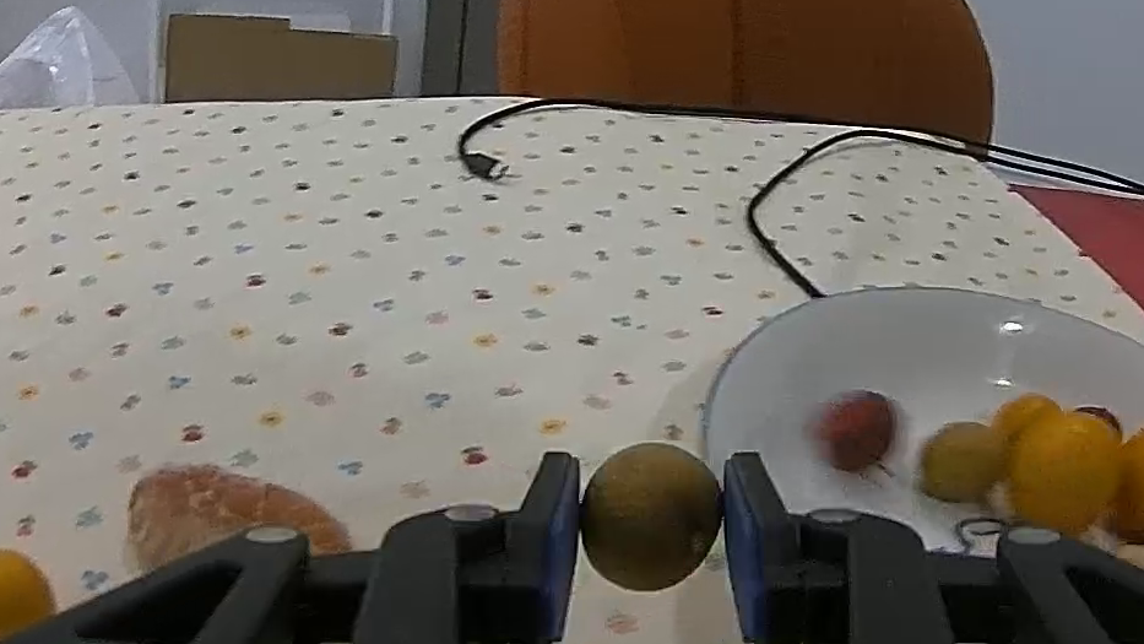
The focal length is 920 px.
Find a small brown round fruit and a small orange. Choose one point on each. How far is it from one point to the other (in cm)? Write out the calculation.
Small brown round fruit: at (649, 499), depth ~ 13.6 cm
Small orange: at (1, 588), depth ~ 16.4 cm
Gap across the image ~ 15.9 cm
Depth gap = 16.4 - 13.6 = 2.8 cm
Straight-line distance = sqrt(gap across the image**2 + depth gap**2) = sqrt(15.9**2 + 2.8**2) = 16.1 cm
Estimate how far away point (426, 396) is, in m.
0.290
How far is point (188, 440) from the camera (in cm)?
25.1
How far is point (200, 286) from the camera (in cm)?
32.1
